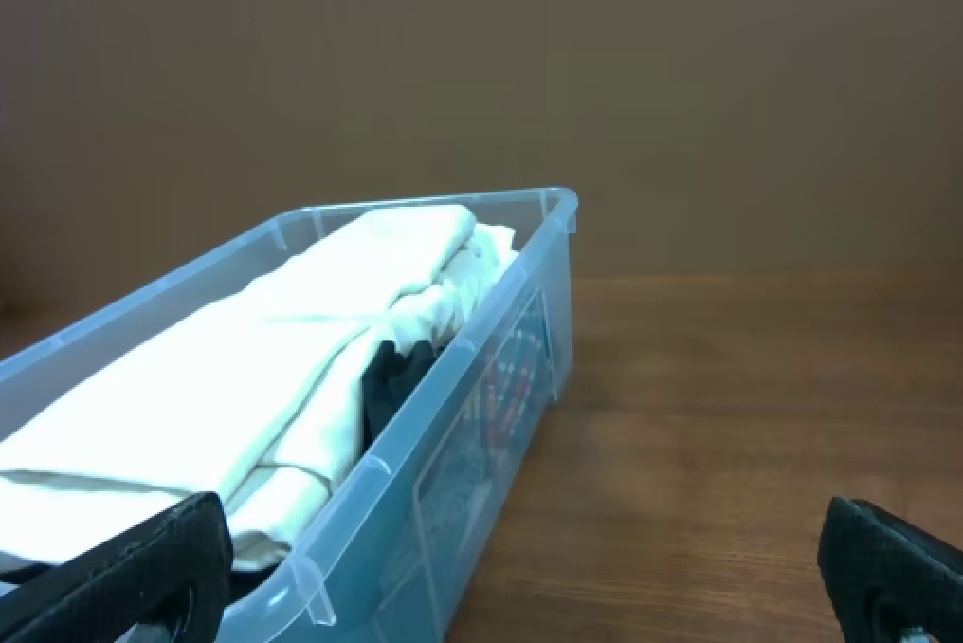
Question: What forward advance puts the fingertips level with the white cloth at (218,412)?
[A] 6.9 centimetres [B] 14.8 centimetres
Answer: [B]

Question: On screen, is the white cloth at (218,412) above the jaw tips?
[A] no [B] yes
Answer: [B]

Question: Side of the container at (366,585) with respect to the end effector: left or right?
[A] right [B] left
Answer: [B]

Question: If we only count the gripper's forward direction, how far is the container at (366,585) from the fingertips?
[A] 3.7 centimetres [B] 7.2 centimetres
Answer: [B]

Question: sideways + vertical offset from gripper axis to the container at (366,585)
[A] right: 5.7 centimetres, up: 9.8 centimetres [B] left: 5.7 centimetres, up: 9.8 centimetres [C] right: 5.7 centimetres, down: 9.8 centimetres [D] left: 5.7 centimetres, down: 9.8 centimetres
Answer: [D]

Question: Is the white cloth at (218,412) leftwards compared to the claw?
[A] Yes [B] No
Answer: [A]

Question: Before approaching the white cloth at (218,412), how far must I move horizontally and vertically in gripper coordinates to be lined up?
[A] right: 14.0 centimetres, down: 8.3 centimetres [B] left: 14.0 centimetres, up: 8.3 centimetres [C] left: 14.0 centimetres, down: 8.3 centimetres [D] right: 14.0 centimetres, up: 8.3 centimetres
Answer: [C]

